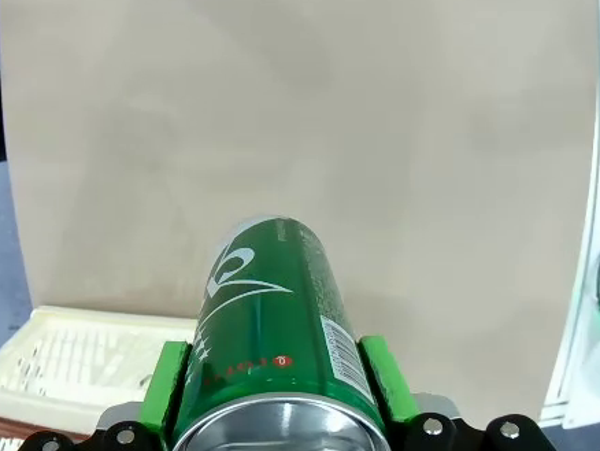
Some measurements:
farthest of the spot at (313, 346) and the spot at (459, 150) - The spot at (459, 150).
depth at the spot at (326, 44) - 41.8 centimetres.
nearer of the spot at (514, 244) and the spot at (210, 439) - The spot at (210, 439).
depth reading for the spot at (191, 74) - 42.5 centimetres.
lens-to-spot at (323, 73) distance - 42.6 centimetres.
